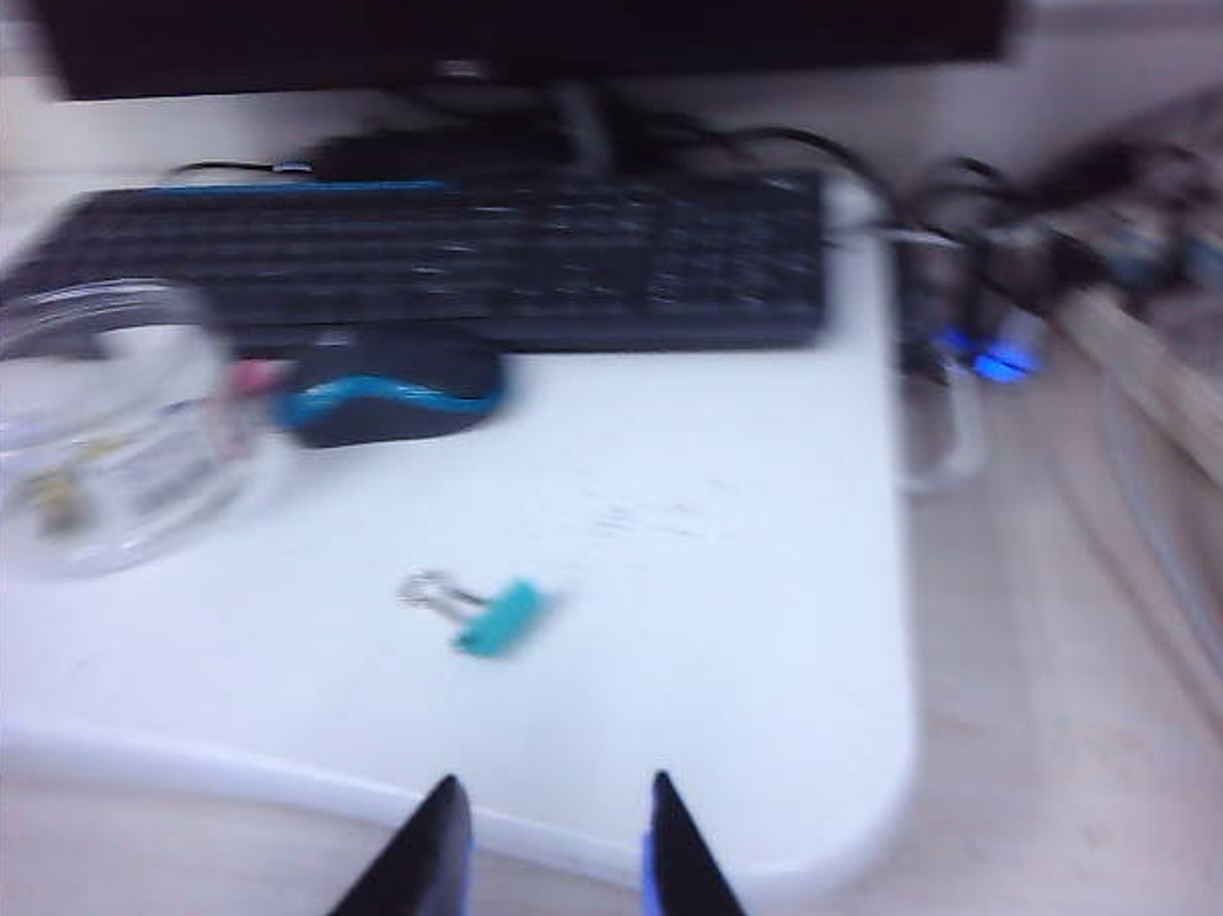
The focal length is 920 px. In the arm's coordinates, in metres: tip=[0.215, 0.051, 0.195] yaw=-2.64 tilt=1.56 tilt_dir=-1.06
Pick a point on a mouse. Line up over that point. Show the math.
Mouse: pixel (380, 382)
Where the gripper would land: below the image
Gap right in the image ≈ -0.110 m
Gap up in the image ≈ 0.251 m
Image right, in the arm's axes = (cos(yaw), sin(yaw)) = (cos(-2.64), sin(-2.64)) = (-0.877, -0.481)
Image up, in the arm's axes = (-sin(yaw), cos(yaw)) = (0.481, -0.877)
Move = gap right × image right + gap up × image up = -0.110 × (-0.877, -0.481) + 0.251 × (0.481, -0.877) = (0.217, -0.167) m
Goal = tip + move = (0.215, 0.051) + (0.217, -0.167) = (0.432, -0.116) m
Length of the move = √(0.217² + (-0.167)²) = 0.274 m
Lined up before moving (within 0.02 m)? 0.274 ≥ 0.02, so no
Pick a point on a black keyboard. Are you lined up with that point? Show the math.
Black keyboard: pixel (568, 261)
Where the gripper would land: below the image
Gap right in the image ≈ -0.046 m
Gap up in the image ≈ 0.358 m
Image right, in the arm's axes = (cos(yaw), sin(yaw)) = (cos(-2.64), sin(-2.64)) = (-0.877, -0.481)
Image up, in the arm's axes = (-sin(yaw), cos(yaw)) = (0.481, -0.877)
Move = gap right × image right + gap up × image up = -0.046 × (-0.877, -0.481) + 0.358 × (0.481, -0.877) = (0.213, -0.292) m
Goal = tip + move = (0.215, 0.051) + (0.213, -0.292) = (0.428, -0.241) m
Length of the move = √(0.213² + (-0.292)²) = 0.361 m
Lined up (within 0.02 m)? 0.361 ≥ 0.02, so no
